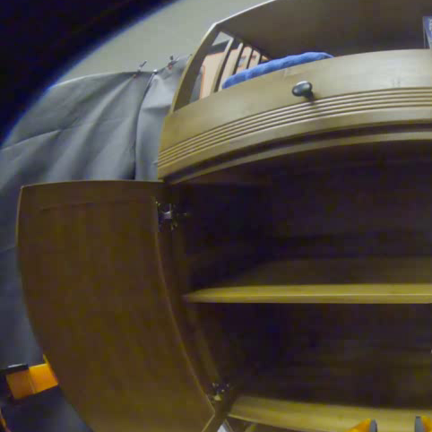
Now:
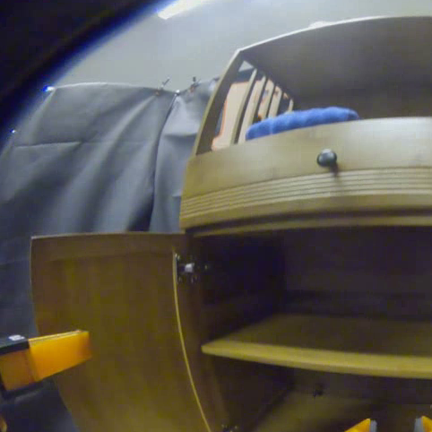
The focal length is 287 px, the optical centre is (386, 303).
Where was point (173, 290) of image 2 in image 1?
[154, 238]
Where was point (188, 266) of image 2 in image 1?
[167, 213]
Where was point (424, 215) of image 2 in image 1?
[407, 131]
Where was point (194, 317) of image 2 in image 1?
[176, 266]
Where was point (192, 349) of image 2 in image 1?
[176, 300]
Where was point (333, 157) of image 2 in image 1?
[309, 87]
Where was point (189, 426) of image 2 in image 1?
[183, 390]
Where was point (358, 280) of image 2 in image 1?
[346, 222]
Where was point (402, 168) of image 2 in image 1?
[381, 89]
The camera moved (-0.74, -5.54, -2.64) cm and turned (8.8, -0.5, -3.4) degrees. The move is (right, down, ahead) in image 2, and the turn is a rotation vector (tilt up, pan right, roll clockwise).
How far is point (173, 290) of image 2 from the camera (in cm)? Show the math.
Match in image 1: (154, 238)
Lens distortion: too large to triangulate
Depth ≈ 35.8 cm
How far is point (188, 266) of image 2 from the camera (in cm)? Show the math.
Match in image 1: (167, 213)
Lens distortion: too large to triangulate
Depth ≈ 37.7 cm
